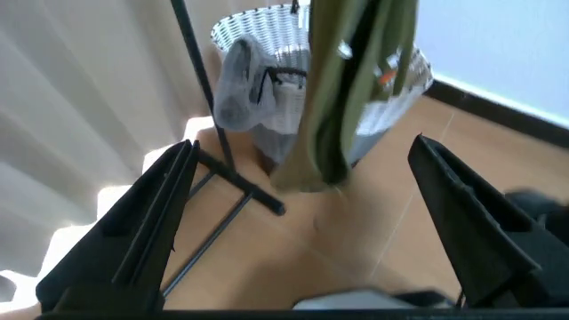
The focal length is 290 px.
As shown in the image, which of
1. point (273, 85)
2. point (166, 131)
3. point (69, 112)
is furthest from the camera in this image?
point (166, 131)

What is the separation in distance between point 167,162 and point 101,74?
678 millimetres

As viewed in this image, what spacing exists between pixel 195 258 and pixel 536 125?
1.19m

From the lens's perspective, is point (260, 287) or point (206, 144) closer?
point (260, 287)

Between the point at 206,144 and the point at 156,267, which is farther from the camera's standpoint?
the point at 206,144

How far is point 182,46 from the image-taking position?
864 millimetres

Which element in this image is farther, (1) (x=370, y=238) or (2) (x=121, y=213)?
(1) (x=370, y=238)

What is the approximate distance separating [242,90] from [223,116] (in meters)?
0.07

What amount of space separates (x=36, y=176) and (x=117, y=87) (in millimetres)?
294

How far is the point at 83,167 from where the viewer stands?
80.0cm

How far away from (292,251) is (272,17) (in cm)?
65.1

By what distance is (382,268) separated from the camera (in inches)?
30.78

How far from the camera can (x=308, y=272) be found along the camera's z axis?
79.7 cm

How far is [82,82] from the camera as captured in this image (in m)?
0.69

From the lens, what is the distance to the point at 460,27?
94.6 centimetres

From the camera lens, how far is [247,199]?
92.6 cm

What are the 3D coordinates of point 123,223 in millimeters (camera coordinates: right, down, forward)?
(-81, 33, 149)

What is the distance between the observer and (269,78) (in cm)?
55.6

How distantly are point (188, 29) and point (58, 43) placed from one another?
0.30m

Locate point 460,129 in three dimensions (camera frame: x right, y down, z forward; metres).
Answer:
(0.651, -0.112, 1.035)

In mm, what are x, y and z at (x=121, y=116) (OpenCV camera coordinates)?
(-451, -124, 818)

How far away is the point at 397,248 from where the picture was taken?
803 millimetres

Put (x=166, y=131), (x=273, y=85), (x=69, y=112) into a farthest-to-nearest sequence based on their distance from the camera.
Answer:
(x=166, y=131), (x=69, y=112), (x=273, y=85)
